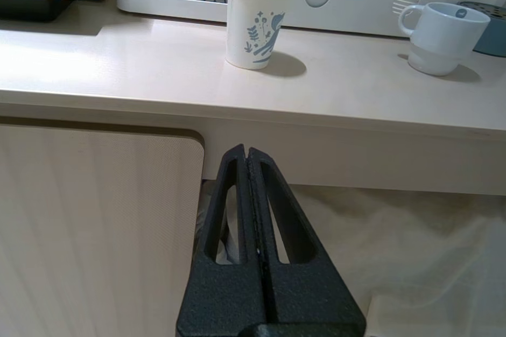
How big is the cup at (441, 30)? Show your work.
True size ≈ 9.7 cm
Edges: (430, 74), (448, 3)
Apparent size = √((448 − 430)² + (74 − 3)²) = 73 px
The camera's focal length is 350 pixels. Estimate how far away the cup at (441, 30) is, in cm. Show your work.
Depth = focal length × true size ÷ apparent size = 350 × 9.7 ÷ 73 = 46.5 cm
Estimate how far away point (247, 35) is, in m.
0.383
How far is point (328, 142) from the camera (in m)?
0.384
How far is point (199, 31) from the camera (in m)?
0.482
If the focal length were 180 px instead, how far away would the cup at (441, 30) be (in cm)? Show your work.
Depth = focal length × true size ÷ apparent size = 180 × 9.7 ÷ 73 = 23.9 cm
